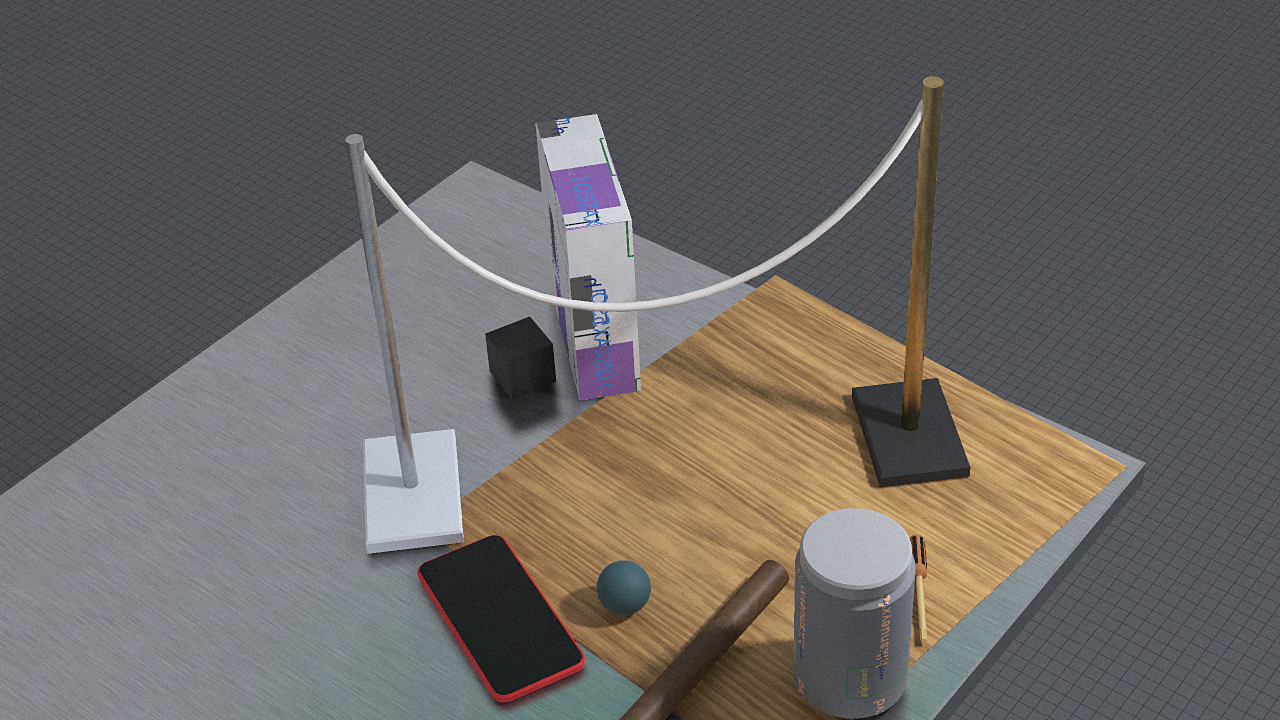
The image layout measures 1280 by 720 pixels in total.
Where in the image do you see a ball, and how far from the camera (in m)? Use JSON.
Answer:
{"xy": [623, 587], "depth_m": 1.507}

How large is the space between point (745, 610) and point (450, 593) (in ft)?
0.775

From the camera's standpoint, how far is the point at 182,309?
9.591ft

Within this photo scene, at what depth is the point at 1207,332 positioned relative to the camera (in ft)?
9.147

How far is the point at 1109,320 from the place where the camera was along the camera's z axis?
2817 mm

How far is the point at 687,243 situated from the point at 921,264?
146.5cm

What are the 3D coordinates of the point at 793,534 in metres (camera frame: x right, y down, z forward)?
(0.125, 0.142, 1.594)

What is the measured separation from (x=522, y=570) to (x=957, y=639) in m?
0.347

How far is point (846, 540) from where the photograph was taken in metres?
1.387

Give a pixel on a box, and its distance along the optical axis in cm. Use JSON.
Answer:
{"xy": [589, 254], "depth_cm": 162.3}

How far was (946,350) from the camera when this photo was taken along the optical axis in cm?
278.2

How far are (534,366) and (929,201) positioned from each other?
40.7 cm

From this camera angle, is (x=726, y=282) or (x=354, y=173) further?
(x=726, y=282)

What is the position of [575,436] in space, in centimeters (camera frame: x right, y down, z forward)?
(-5.6, 6.6, 169.3)

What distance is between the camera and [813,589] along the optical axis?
137.6 centimetres

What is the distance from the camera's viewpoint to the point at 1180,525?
8.221 feet

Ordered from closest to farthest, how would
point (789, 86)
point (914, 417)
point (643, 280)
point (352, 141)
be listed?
point (352, 141), point (914, 417), point (643, 280), point (789, 86)

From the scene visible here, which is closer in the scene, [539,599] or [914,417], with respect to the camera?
[539,599]

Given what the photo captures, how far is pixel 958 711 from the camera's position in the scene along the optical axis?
2295 millimetres
